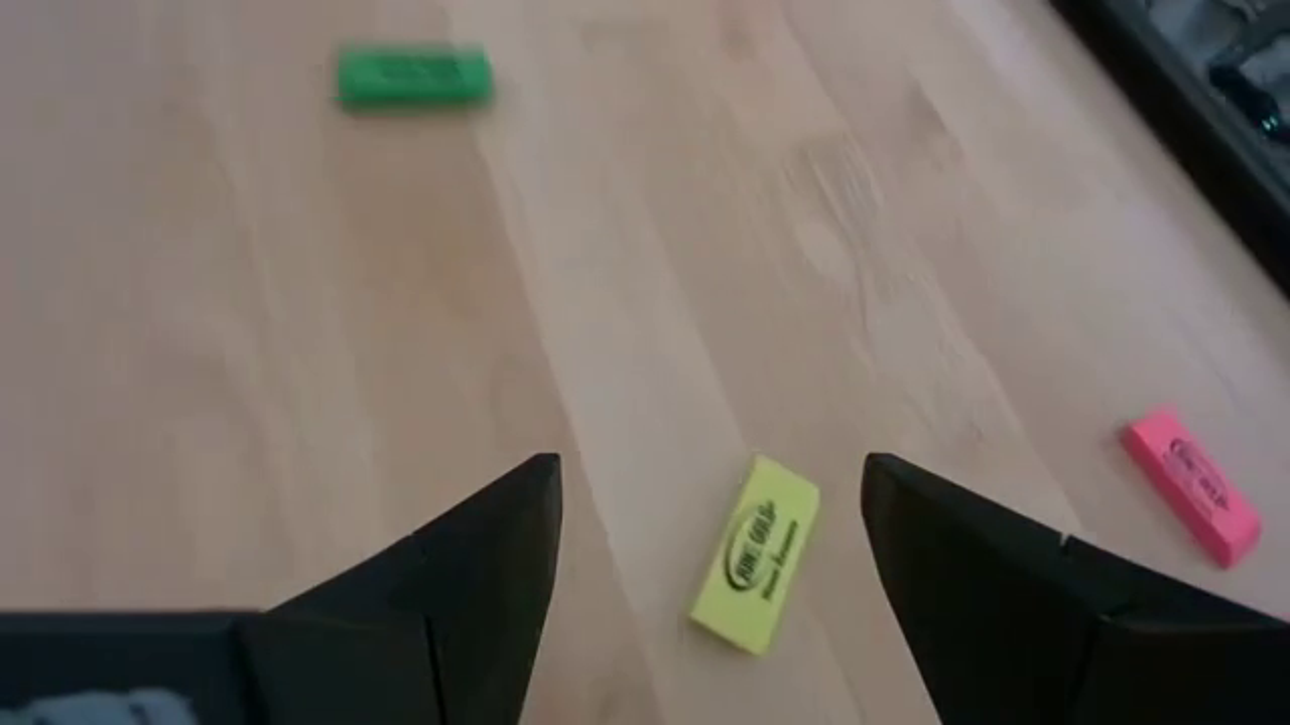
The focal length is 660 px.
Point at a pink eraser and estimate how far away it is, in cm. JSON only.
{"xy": [1212, 506], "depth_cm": 20.3}
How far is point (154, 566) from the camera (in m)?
0.139
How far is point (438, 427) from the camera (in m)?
0.166
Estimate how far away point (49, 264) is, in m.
0.162
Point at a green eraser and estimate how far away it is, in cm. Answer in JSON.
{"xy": [392, 77], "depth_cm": 20.5}
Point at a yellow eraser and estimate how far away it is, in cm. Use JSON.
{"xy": [736, 611], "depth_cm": 15.8}
